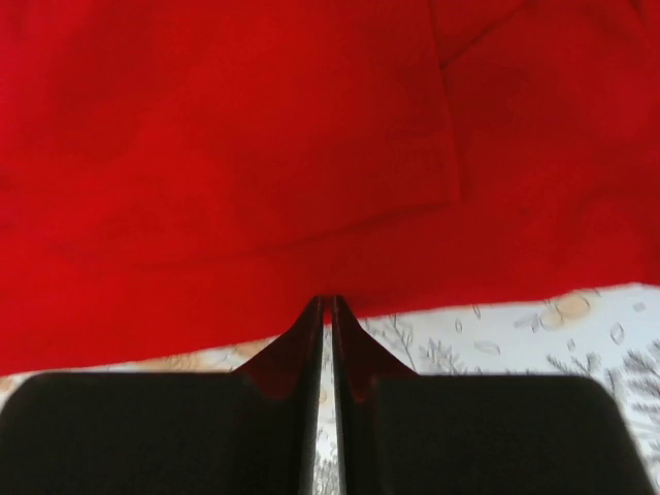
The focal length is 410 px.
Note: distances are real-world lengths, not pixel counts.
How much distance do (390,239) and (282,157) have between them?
0.050m

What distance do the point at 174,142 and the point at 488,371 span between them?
0.166 metres

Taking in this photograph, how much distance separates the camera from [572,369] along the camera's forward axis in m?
0.178

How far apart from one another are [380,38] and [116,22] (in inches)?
3.40

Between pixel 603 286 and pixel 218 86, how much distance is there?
0.156 meters

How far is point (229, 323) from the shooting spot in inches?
7.06

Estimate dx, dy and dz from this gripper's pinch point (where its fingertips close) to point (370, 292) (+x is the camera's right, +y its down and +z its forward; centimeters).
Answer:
(1.8, -0.3, 1.3)

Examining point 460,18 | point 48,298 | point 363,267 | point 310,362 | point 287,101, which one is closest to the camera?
point 310,362

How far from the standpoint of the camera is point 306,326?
111 mm

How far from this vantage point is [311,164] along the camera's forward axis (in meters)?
0.143

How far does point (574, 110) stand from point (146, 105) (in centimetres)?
14.1

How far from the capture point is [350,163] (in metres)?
0.141

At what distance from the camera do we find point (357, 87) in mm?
130

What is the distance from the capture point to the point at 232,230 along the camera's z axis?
0.158m

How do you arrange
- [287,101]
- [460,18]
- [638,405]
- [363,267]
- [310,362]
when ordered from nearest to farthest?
[310,362]
[460,18]
[287,101]
[363,267]
[638,405]

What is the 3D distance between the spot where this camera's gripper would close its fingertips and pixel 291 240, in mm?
28

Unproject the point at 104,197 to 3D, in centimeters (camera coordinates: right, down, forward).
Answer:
(-8.7, -2.1, 15.5)

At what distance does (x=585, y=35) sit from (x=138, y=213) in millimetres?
159

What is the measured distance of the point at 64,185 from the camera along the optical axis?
15.6 centimetres

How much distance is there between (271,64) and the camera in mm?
132

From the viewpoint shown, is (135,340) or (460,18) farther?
(135,340)

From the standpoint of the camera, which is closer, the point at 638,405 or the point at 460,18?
the point at 460,18

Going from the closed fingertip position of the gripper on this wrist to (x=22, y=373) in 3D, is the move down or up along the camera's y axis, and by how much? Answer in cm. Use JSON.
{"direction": "down", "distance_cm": 5.1}

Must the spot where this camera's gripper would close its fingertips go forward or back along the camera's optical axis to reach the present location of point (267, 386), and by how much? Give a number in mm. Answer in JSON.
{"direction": "back", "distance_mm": 78}

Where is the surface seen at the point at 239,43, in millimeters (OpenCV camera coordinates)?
(-29, -68, 131)

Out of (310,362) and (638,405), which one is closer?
(310,362)

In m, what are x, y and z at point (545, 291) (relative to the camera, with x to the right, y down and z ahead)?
(0.080, 0.015, 0.150)
